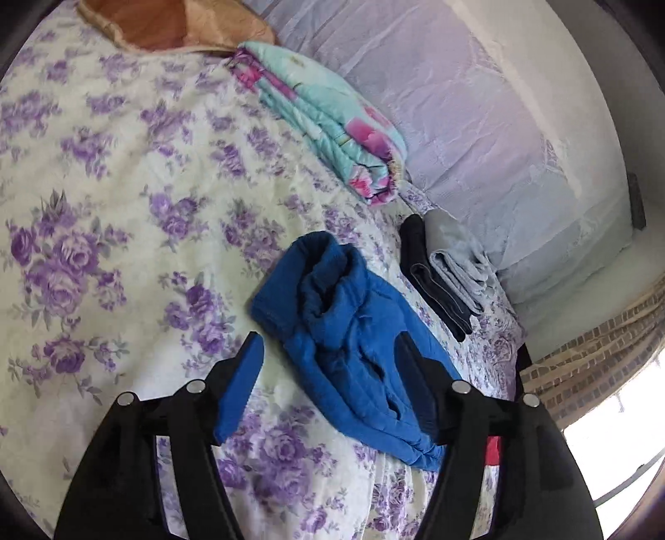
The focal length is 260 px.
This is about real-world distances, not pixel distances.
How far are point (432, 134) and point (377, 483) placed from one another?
89.3cm

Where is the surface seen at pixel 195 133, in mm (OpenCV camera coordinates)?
(-134, -142, 204)

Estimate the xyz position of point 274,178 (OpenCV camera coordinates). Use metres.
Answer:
(-0.063, -0.111, 0.280)

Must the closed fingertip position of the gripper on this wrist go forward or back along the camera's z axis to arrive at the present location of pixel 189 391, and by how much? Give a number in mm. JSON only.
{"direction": "back", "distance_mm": 62}

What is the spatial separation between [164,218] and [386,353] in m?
0.194

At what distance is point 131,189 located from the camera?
4.99 inches

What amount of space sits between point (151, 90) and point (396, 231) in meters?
0.565

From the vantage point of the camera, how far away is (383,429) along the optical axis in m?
0.168

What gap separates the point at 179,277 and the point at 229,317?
0.132 ft

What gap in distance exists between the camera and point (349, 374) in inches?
6.18

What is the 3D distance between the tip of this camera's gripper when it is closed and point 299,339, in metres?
0.031

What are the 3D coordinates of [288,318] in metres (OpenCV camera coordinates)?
(-0.026, 0.029, 0.163)

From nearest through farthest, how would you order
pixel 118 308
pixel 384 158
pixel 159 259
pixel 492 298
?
1. pixel 118 308
2. pixel 159 259
3. pixel 384 158
4. pixel 492 298

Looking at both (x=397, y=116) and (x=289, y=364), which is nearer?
(x=289, y=364)

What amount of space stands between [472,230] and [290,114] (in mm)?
752

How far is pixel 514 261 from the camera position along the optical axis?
0.835 metres

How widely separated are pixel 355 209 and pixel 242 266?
276mm

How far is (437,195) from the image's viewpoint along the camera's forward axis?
828 mm

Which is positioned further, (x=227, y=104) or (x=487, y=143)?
(x=487, y=143)

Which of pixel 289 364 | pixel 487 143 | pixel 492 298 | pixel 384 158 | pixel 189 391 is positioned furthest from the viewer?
pixel 492 298

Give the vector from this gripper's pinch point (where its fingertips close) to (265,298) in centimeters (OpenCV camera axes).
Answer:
(-4.1, -1.8, 3.4)

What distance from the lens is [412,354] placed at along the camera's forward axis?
94mm

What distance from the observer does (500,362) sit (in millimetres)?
851

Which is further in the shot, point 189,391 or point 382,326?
point 382,326

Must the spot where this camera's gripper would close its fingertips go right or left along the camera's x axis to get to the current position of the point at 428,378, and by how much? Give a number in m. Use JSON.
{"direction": "right", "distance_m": 0.035}

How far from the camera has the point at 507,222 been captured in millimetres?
772

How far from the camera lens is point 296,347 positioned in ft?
0.503
